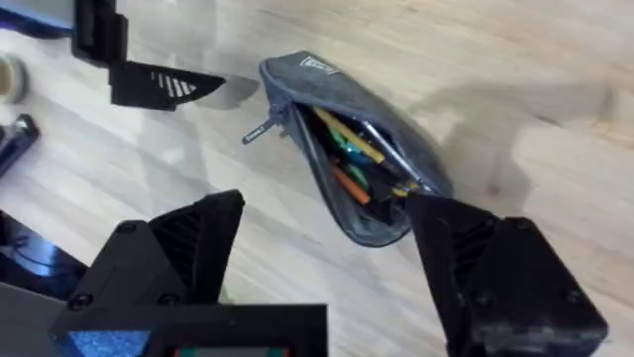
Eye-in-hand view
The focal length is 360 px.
How far does the camera sit from pixel [441, 338], in m? 0.413 m
Please report the distance between the lens and pixel [544, 187]. Answer in m. 0.360 m
State how much farther from the camera pixel [599, 140] is than pixel [171, 231]. Answer in m. 0.192 m
